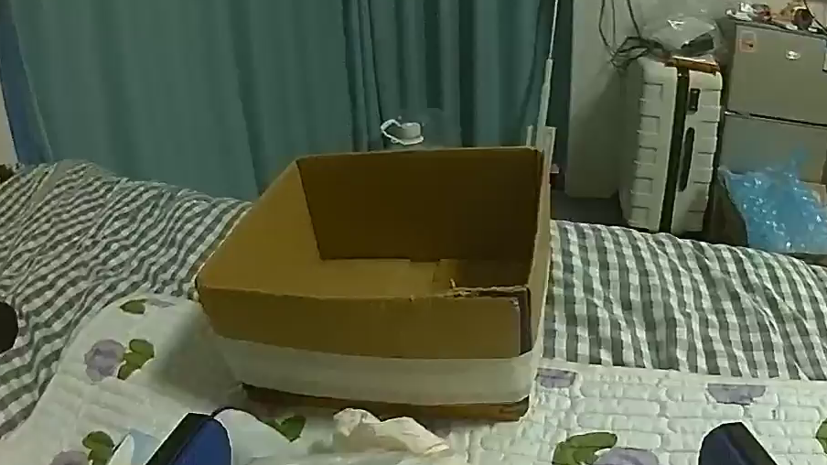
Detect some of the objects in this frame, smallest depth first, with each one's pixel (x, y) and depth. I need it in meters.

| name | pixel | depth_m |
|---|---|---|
| brown cardboard box | [399, 281] | 0.493 |
| white suitcase | [671, 113] | 1.628 |

